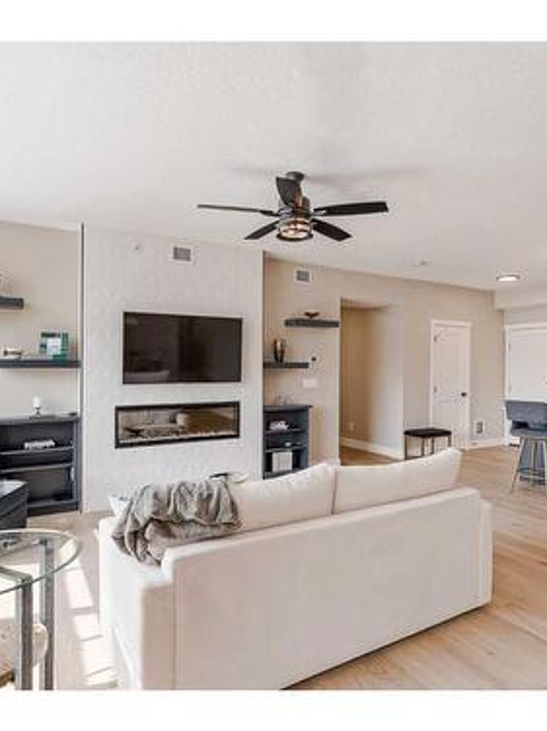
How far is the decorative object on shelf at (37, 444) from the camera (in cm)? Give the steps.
Opposite edges: (23, 446), (56, 443)
Actual span ≈ 29.5 cm
Apparent span = √((56 − 23)² + (446 − 443)²) = 33 px
Focal length ≈ 480 px
Distance from the camera = focal length × actual span ÷ apparent span = 480 × 29.5 ÷ 33 = 429.1 cm
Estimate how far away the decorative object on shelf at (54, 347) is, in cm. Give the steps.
Opposite edges: (39, 345), (69, 345)
Actual span ≈ 27.3 cm
Apparent span = 69 − 39 = 30 px
Distance from the camera = focal length × actual span ÷ apparent span = 480 × 27.3 ÷ 30 = 436.8 cm
